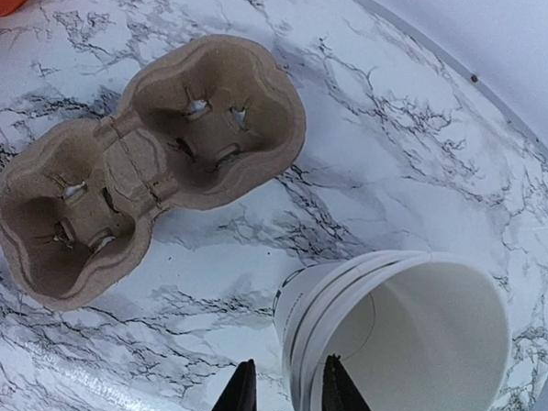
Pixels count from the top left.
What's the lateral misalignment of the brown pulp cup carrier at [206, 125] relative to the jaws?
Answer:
Left: 0.058 metres.
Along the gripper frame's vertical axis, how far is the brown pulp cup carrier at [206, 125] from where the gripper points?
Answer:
Up: 0.050 metres.
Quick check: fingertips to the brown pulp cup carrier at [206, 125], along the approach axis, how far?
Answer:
0.164 metres.
